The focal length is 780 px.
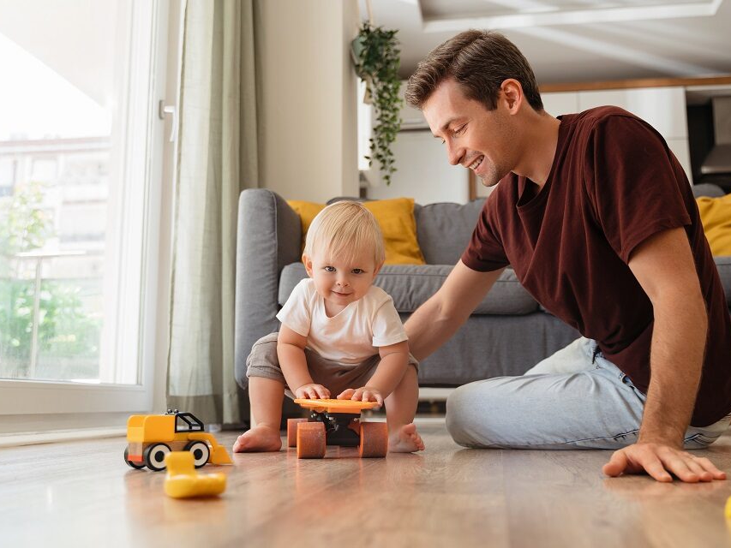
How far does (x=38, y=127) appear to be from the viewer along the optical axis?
2408 millimetres

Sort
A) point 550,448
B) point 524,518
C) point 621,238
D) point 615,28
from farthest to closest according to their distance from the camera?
point 615,28 → point 550,448 → point 621,238 → point 524,518

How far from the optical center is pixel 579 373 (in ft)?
5.78

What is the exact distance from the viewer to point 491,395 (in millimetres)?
1802

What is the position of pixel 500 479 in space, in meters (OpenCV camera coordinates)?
(0.19, 0.29, 1.09)

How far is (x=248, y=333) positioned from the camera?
103 inches

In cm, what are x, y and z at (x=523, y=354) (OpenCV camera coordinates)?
(50, 26, 248)

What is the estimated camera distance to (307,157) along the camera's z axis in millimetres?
3766

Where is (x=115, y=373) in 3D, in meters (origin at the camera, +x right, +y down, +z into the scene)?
(-0.91, 0.36, 2.87)

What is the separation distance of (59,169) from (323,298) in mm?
1204

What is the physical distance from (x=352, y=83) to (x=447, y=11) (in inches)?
78.3

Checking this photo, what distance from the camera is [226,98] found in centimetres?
321

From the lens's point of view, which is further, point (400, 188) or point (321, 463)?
point (400, 188)

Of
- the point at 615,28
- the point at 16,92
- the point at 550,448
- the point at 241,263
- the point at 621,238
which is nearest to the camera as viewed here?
the point at 621,238

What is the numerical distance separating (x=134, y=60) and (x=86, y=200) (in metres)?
0.70

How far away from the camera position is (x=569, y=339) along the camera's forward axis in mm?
2478

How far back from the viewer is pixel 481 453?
5.39ft

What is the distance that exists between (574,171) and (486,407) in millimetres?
637

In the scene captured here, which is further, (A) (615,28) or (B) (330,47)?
(A) (615,28)

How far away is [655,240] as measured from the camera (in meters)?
1.21

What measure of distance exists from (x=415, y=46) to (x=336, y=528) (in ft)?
19.0

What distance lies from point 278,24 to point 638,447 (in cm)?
326

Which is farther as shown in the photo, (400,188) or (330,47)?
(400,188)
